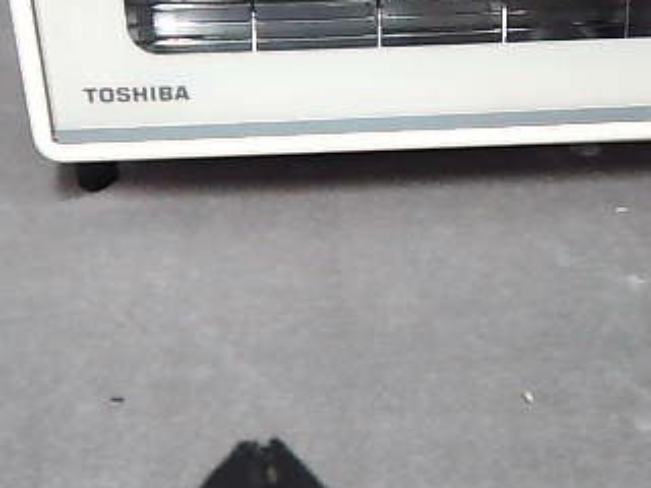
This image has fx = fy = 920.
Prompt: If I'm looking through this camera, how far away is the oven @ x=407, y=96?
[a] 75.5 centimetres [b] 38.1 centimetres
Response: b

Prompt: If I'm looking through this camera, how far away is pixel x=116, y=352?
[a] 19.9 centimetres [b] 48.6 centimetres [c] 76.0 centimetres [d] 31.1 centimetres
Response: d

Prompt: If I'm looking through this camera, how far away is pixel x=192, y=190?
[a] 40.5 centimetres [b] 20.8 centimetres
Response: a

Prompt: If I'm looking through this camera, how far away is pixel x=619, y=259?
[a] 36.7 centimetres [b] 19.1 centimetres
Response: a

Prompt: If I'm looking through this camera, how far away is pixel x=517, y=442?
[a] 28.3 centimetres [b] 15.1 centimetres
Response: a

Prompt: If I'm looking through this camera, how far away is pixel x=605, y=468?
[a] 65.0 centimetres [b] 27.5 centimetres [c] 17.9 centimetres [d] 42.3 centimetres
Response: b

